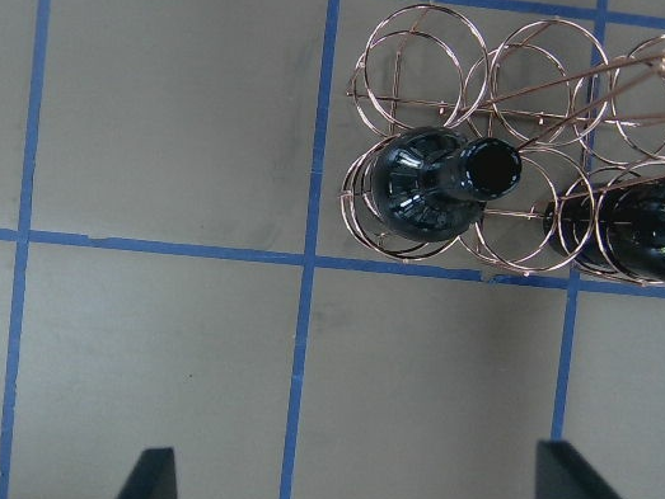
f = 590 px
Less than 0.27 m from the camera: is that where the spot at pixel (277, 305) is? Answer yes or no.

No

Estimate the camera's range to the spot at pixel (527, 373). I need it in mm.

541

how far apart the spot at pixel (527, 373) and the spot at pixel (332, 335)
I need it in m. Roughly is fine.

0.18

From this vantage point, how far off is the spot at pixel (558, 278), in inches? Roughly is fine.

21

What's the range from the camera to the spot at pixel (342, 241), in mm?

520

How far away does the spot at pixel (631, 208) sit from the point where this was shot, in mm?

397

